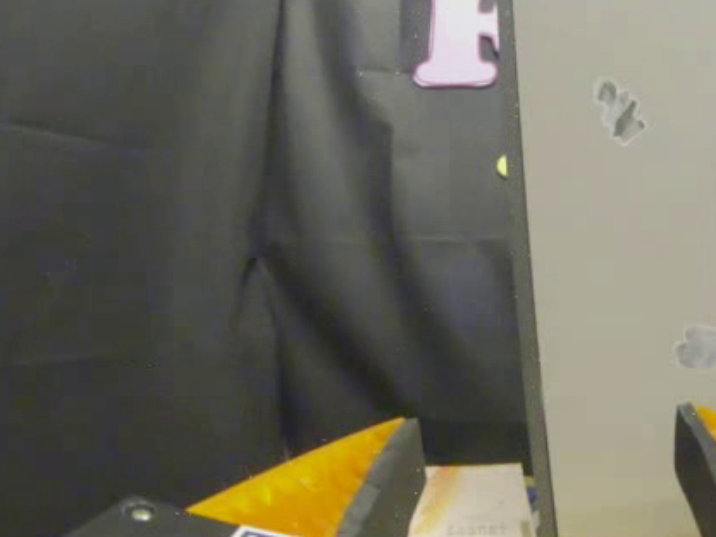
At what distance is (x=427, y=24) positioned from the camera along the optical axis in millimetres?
990

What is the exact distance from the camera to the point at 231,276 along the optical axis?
2.962 ft

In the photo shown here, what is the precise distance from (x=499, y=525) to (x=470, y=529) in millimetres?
43

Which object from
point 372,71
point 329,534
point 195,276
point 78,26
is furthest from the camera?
point 372,71

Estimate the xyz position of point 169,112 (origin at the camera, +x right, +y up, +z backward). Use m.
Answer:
(-0.303, 0.246, -0.790)

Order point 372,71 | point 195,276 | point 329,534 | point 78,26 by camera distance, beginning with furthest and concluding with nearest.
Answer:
point 372,71 → point 195,276 → point 78,26 → point 329,534

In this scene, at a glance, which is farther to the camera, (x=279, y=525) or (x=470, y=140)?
(x=470, y=140)

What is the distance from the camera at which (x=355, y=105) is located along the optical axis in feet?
3.277

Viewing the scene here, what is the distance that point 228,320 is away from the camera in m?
0.885

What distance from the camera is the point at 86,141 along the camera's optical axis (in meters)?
0.675

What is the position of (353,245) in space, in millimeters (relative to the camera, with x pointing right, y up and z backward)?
(-8, 47, -1003)

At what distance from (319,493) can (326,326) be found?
0.919 metres

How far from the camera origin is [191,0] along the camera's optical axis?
0.806m

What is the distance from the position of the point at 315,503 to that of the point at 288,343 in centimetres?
92.5

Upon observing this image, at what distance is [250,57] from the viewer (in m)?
0.945

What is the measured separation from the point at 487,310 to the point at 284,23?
2.397 feet

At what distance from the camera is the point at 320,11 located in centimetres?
101.3

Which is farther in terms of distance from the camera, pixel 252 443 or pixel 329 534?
pixel 252 443

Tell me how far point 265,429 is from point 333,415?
143mm

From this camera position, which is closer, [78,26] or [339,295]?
[78,26]

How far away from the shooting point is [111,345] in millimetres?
710

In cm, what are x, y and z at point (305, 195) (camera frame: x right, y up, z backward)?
(-9.7, 14.6, -100.0)

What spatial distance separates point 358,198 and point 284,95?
0.861ft
